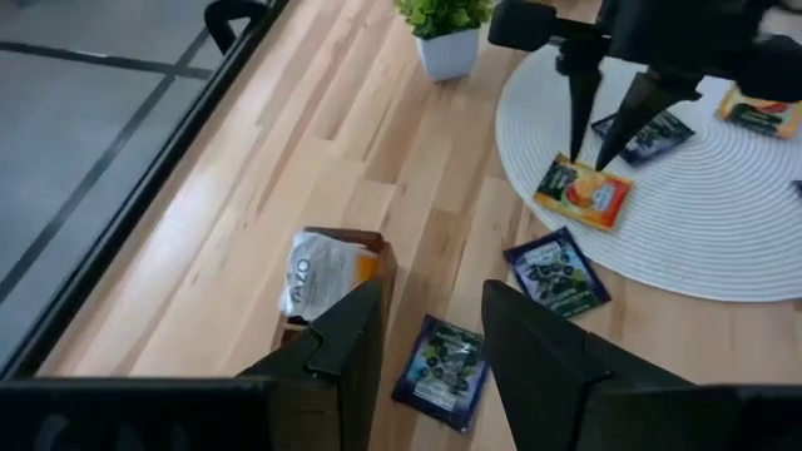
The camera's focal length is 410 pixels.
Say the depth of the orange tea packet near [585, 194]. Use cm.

It's about 39.5cm away.

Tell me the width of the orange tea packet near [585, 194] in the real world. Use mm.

My estimate is 76mm.

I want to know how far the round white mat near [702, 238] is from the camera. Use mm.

I'd say 358mm.

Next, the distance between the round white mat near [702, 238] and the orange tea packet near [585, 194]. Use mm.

About 105mm, straight-line.

